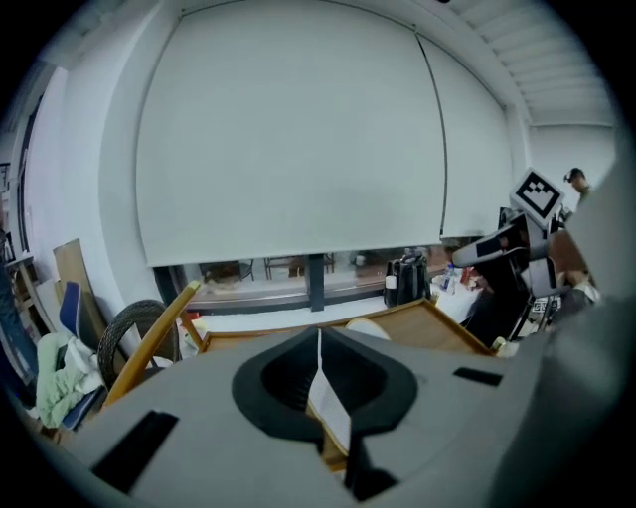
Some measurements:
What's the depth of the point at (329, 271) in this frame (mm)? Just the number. 1159
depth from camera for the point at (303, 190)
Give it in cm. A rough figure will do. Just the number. 61
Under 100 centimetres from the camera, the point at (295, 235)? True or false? True.
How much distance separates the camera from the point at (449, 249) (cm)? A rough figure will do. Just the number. 130
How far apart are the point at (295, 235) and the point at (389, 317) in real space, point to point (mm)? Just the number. 479
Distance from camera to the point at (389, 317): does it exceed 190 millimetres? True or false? True.
